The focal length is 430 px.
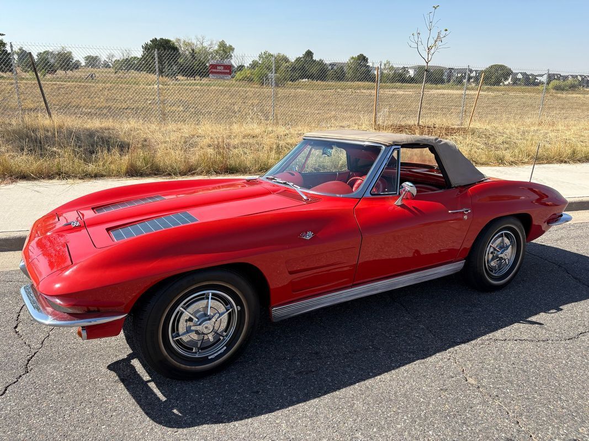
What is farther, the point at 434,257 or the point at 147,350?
the point at 434,257

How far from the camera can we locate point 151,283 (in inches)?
89.1

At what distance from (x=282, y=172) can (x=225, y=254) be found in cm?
146

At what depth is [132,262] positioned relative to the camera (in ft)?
7.38

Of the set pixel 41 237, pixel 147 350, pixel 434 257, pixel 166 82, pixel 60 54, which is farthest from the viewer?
pixel 166 82

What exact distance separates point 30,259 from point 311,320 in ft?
6.28

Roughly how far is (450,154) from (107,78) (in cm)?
1396

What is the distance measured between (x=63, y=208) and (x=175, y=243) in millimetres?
1424

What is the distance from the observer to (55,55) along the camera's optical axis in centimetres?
1222

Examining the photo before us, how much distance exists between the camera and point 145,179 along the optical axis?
7.35 meters

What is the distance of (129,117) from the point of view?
46.9 feet

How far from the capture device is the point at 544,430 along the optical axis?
221cm

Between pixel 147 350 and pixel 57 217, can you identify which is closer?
pixel 147 350

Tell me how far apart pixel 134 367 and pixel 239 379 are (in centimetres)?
66

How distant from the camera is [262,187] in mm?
3471

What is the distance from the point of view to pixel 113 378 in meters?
2.57

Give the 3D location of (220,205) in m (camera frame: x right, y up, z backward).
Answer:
(-0.51, 0.10, -2.97)

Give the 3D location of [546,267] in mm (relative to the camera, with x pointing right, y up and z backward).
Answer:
(2557, -479, -4418)

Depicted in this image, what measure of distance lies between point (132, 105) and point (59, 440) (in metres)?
17.8

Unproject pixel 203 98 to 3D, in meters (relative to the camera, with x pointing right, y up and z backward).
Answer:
(-4.02, 5.37, -19.20)

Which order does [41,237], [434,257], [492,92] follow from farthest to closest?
[492,92] > [434,257] > [41,237]

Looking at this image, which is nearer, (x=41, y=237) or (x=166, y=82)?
(x=41, y=237)

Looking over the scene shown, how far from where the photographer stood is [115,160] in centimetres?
761
